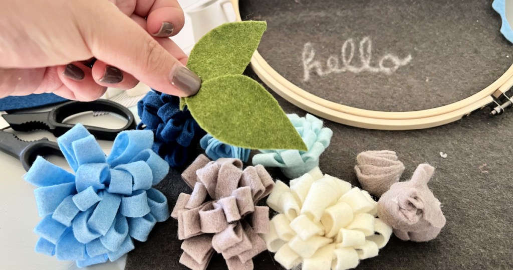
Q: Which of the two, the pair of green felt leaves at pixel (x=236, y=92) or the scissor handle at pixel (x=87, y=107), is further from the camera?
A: The scissor handle
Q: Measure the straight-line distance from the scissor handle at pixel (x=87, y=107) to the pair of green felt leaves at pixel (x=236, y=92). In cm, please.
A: 22.4 cm
